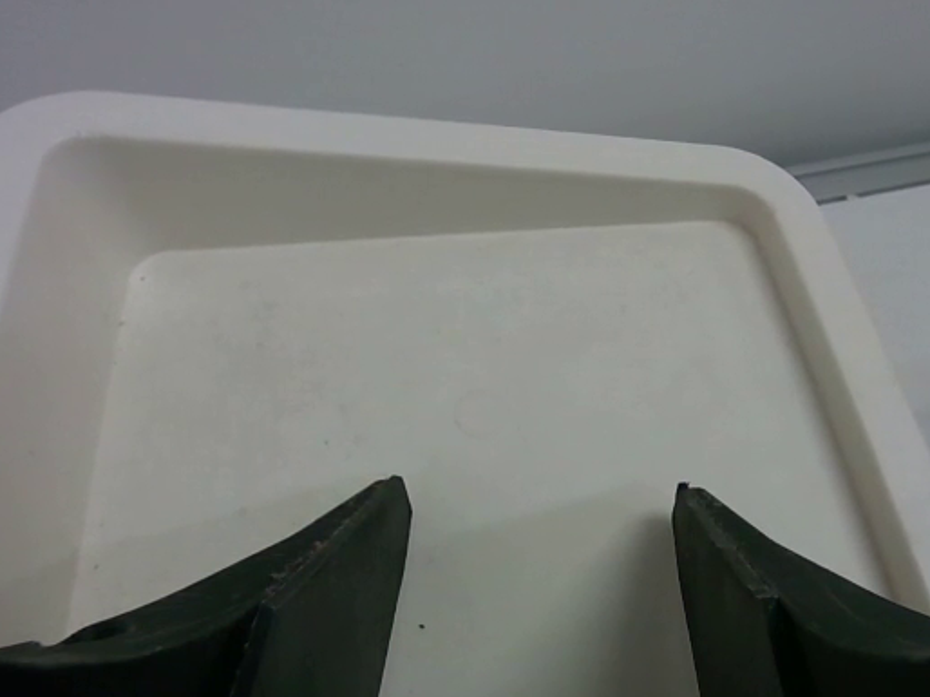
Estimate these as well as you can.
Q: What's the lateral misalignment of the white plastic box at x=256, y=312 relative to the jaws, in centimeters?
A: Left by 6.9cm.
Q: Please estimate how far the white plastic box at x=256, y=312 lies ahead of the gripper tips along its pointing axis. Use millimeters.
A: ~49mm.
